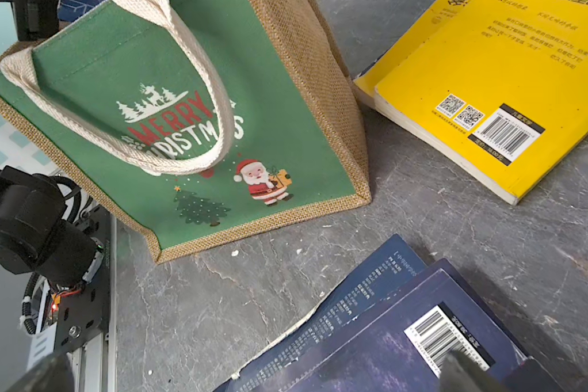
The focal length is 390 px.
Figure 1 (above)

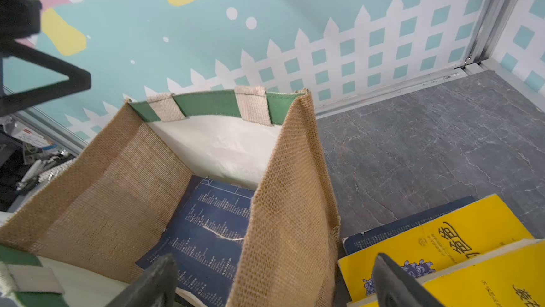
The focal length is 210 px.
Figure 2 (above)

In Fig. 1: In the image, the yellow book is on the right.
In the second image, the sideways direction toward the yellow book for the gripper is right.
